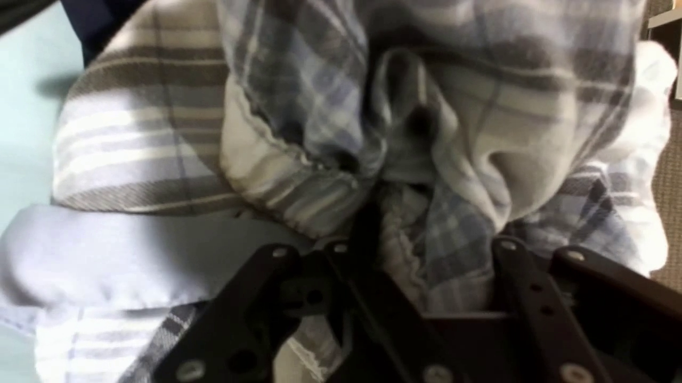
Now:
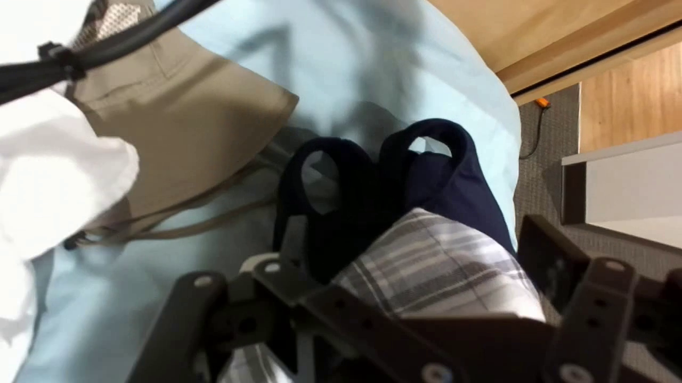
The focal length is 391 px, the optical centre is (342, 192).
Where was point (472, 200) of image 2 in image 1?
out of view
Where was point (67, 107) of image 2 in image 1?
out of view
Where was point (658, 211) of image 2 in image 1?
out of view
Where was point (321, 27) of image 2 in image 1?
out of view
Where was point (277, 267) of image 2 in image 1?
on the gripper
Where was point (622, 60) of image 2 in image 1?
out of view
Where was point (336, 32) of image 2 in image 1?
out of view
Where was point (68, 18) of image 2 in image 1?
out of view
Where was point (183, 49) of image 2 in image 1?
out of view
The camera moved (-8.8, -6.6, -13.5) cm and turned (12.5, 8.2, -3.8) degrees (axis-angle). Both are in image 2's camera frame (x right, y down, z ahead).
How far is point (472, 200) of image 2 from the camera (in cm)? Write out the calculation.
Same point in image 1: out of view, so can't triangulate
Depth by eye ≈ 30.9 cm
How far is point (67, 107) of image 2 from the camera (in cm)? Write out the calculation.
Same point in image 1: out of view, so can't triangulate
Depth by eye ≈ 20.2 cm
